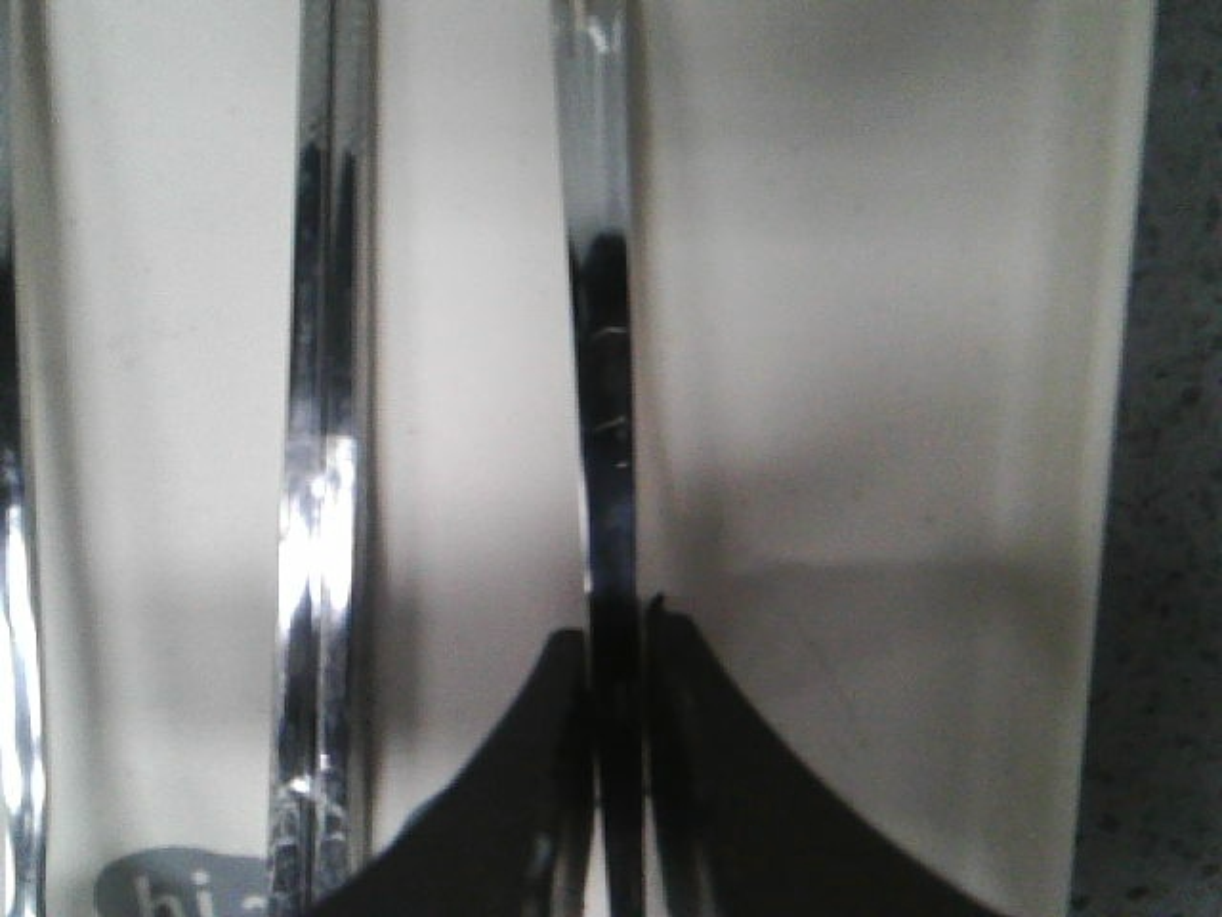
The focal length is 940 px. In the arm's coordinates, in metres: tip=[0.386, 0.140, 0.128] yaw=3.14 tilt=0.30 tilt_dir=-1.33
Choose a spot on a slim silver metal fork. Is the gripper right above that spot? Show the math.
Slim silver metal fork: at (316, 845)
Spot straight below the gripper: (629, 694)
Offset right in the image: about -0.045 m
Offset up in the image: about -0.024 m
Image right, in the arm's axes = (cos(yaw), sin(yaw)) = (cos(3.14), sin(3.14)) = (-1.000, 0.002)
Image up, in the arm's axes = (-sin(yaw), cos(yaw)) = (-0.002, -1.000)
Move = offset right * image right + offset up * image up = -0.045 * (-1.000, 0.002) + (-0.024) * (-0.002, -1.000) = (0.045, 0.024) m
Goal = tip + move = (0.386, 0.140) + (0.045, 0.024) = (0.431, 0.164) m
Distance to move = sqrt(0.045^2 + 0.024^2) = 0.051 m
Lined up (within 0.02 m)? 0.051 >= 0.02, so no
